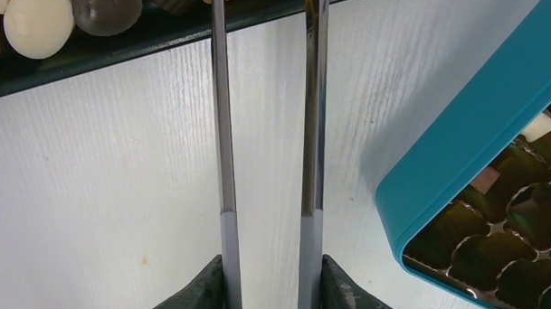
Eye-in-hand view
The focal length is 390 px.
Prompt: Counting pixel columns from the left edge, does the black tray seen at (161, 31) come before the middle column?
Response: Yes

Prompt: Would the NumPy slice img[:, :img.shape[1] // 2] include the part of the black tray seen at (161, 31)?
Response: Yes

